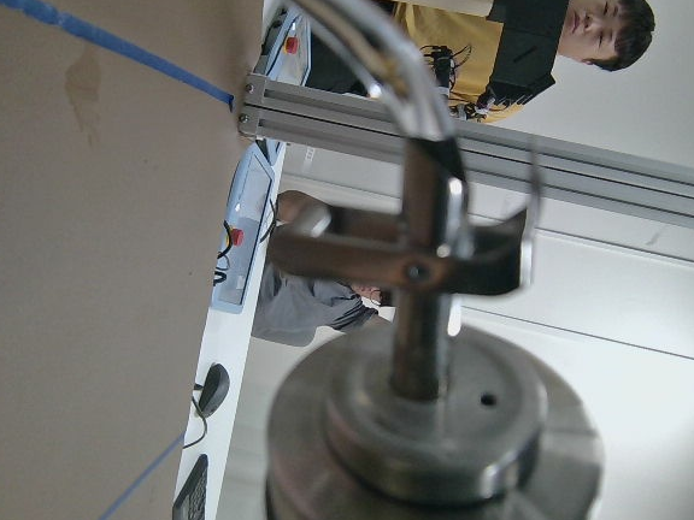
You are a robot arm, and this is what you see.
how far is the point at (130, 331) from the point at (112, 417) in real life -> about 8 cm
what is distance of the point at (303, 242) to the camera -> about 14 cm
What's the distance from my viewpoint to the point at (401, 453)? -> about 13 cm
